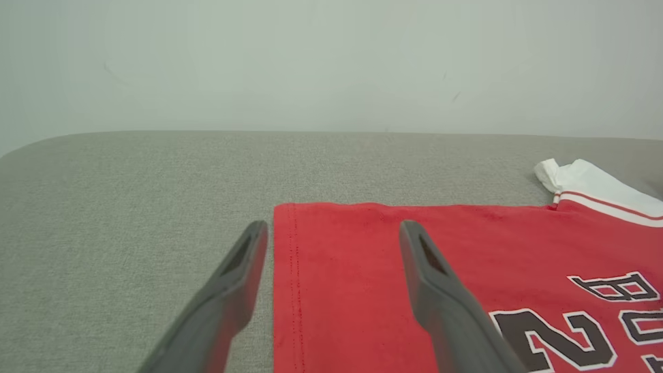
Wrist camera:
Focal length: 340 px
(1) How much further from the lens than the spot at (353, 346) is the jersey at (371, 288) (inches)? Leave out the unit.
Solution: 1.3
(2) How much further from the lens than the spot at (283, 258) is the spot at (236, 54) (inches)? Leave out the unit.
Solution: 10.9
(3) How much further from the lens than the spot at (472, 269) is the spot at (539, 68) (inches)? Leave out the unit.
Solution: 13.6
